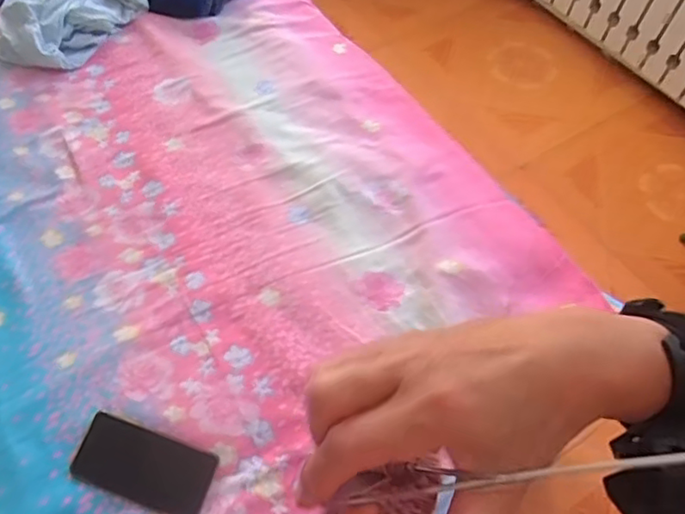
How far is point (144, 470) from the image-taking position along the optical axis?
0.710m

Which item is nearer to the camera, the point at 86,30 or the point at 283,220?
the point at 283,220

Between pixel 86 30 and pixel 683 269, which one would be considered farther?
pixel 683 269

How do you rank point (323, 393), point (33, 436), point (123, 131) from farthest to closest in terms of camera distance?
point (123, 131), point (33, 436), point (323, 393)

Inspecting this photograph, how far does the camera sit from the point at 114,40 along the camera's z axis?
45.71 inches

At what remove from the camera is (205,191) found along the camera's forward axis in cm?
93.1

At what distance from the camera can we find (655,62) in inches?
65.16

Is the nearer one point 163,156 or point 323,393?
point 323,393

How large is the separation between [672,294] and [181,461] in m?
1.242

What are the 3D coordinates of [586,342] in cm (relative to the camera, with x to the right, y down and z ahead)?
(10.8, 3.7, 28.2)

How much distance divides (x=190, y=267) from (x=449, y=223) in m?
0.387

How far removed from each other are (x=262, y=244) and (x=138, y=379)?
0.837 feet

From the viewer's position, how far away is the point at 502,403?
0.833ft

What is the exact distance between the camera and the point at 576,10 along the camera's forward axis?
5.890ft

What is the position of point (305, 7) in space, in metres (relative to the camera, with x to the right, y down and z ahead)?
(-0.076, -0.517, 1.205)

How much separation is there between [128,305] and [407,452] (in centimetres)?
66.4

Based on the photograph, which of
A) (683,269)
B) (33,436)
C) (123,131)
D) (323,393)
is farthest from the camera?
(683,269)

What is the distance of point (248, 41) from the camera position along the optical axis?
43.99 inches

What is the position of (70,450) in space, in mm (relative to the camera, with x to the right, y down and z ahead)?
(-324, 229, 708)

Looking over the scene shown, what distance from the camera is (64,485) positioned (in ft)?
2.278

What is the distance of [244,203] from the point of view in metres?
0.910

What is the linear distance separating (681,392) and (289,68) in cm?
91.4

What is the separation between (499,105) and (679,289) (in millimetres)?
657
